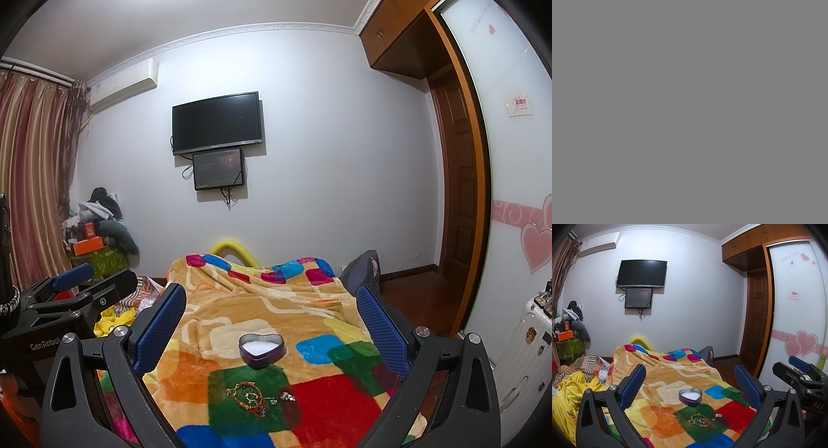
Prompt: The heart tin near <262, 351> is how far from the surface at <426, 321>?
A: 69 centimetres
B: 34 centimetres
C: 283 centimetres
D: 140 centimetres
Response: D

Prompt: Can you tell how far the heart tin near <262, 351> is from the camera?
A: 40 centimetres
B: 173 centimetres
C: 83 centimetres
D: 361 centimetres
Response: A

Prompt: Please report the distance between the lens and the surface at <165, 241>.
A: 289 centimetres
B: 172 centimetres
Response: B

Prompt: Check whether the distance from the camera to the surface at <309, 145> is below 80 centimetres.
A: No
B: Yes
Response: A

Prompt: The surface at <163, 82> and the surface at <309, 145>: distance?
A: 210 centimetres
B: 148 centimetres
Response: B

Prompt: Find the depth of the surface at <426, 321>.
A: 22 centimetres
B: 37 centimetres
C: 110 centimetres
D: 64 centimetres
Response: C

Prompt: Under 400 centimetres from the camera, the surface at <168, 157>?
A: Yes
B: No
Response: A

